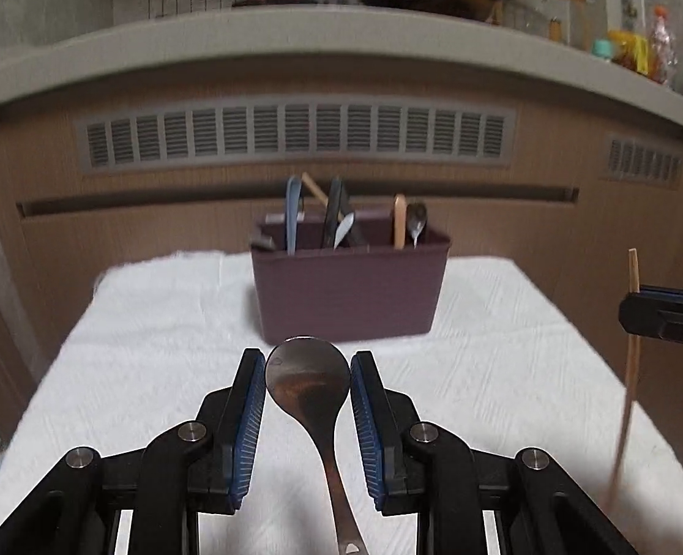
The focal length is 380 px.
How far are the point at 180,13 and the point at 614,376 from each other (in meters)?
1.151

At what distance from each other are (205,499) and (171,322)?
0.359 meters

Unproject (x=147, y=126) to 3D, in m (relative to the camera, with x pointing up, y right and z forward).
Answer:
(0.186, -0.237, 0.393)

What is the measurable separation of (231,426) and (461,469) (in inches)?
2.10

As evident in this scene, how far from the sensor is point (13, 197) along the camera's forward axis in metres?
0.397

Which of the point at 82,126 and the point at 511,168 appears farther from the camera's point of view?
the point at 511,168

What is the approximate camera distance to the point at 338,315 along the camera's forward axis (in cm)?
35.7

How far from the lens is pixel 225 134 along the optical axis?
1.364 feet

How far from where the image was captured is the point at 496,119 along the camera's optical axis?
448 mm

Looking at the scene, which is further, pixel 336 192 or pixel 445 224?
pixel 445 224

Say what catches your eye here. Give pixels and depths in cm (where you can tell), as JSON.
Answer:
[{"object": "purple caddy", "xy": [346, 289], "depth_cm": 34.3}, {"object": "metal spoon", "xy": [308, 383], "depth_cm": 11.6}, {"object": "white cloth", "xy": [158, 336], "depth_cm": 36.1}, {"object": "chopstick", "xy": [633, 360]}]

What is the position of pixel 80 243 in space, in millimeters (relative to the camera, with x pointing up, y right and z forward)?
(46, -380, 454)

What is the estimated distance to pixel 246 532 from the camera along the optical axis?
0.653 feet

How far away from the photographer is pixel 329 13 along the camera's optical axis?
340 mm

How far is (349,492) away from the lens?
9.21 inches

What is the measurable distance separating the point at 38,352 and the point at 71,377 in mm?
374

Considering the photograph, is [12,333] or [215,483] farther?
[12,333]

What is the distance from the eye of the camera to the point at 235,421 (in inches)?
3.33
